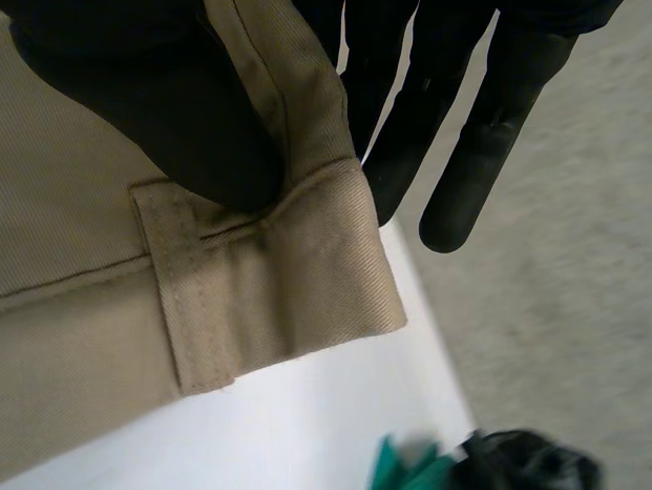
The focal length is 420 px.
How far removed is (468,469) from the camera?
0.316 metres

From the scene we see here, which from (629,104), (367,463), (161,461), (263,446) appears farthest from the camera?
(629,104)

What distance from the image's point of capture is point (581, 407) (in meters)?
0.577

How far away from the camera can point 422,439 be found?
1.471 feet

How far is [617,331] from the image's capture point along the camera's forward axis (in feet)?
1.814

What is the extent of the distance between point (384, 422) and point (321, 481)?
0.401 feet

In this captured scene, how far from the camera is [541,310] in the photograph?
592 millimetres

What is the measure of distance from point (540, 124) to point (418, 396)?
0.404 metres

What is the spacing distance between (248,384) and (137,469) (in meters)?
0.083

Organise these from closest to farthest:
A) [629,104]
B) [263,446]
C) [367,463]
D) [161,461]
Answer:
[161,461] < [263,446] < [367,463] < [629,104]

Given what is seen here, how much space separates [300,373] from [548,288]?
17.24 inches

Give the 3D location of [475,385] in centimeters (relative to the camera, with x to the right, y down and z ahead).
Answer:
(22.8, 21.5, 63.8)

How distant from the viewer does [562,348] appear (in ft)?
1.912

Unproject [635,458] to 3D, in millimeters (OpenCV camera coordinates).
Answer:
(409, 283, 554)

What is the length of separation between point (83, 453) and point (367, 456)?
0.237 m

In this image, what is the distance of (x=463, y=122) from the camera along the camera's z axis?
0.621 metres

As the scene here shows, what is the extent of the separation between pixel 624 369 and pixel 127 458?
0.615 metres

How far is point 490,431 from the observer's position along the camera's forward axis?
0.631 meters

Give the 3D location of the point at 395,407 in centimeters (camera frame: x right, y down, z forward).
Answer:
(6.9, 16.2, 41.6)

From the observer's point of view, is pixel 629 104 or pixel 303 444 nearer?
pixel 303 444

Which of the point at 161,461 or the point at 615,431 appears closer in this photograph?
the point at 161,461

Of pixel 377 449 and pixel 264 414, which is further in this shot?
pixel 377 449

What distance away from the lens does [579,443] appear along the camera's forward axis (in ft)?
1.907
